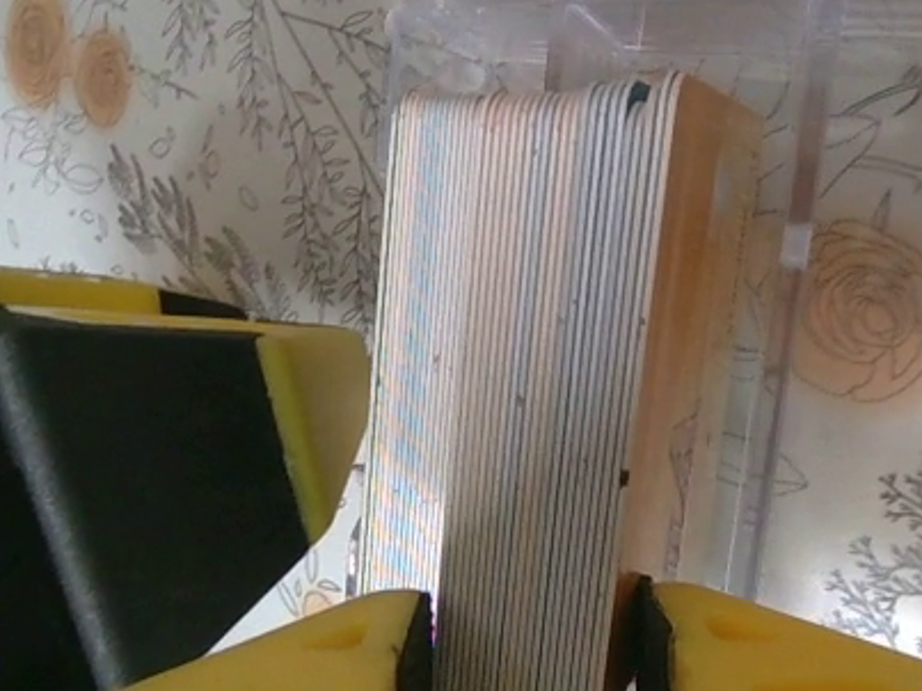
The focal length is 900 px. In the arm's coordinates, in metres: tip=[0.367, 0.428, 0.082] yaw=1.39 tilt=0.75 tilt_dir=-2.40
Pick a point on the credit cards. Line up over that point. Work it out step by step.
Credit cards: pixel (518, 403)
Spot straight below the gripper: (535, 627)
Error right in the picture: about -0.001 m
Error up in the picture: about 0.024 m
Picture right, in the arm's axes = (cos(yaw), sin(yaw)) = (cos(1.39), sin(1.39)) = (0.180, 0.984)
Picture up, in the arm's axes = (-sin(yaw), cos(yaw)) = (-0.984, 0.180)
Move = error right * picture right + error up * picture up = -0.001 * (0.180, 0.984) + 0.024 * (-0.984, 0.180) = (-0.024, 0.003) m
Goal = tip + move = (0.367, 0.428) + (-0.024, 0.003) = (0.343, 0.431) m
Length of the move = sqrt((-0.024)^2 + 0.003^2) = 0.024 m
Already lined up (within 0.02 m)? 0.024 >= 0.02, so no
